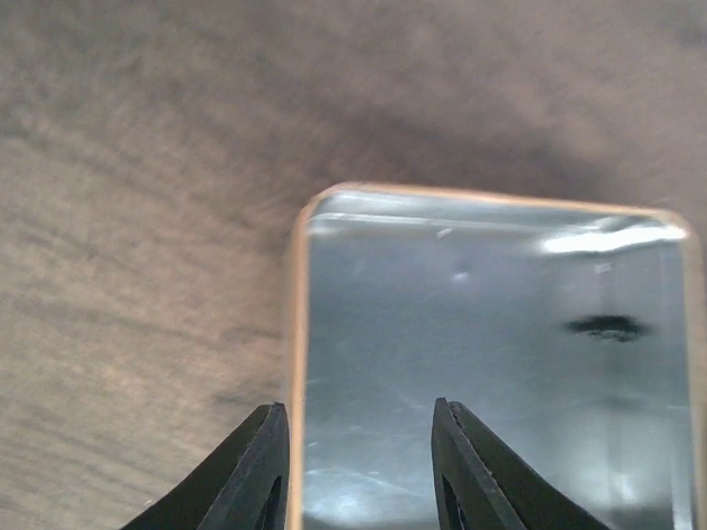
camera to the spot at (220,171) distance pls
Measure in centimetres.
Roughly 21.2 centimetres.

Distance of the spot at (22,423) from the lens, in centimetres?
Roughly 18.3 centimetres.

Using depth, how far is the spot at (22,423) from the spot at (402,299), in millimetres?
Roughly 176 millimetres.

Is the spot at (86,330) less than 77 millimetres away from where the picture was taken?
No.

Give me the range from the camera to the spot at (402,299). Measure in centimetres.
Roughly 22.4 centimetres.

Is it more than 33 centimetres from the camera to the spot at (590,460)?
No.

